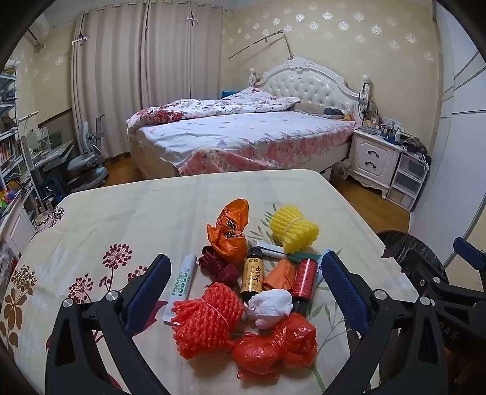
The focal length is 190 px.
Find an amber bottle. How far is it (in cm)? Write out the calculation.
Position in the image: (252, 276)
Edge pixels: (242, 274), (263, 276)
Span in the image = sqrt((263 - 242)**2 + (276 - 274)**2) = 21 px
Real span ~ 2.4 cm
Depth = focal length * real span / span in the image = 190 * 2.4 / 21 = 21.7 cm
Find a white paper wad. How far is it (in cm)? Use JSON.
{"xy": [270, 305], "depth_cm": 15.1}
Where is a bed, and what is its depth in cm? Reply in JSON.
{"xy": [243, 134], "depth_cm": 82.6}
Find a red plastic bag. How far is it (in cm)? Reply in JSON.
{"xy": [273, 349], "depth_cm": 11.9}
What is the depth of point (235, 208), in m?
0.265
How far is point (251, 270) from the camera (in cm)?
20.7
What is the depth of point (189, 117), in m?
1.243
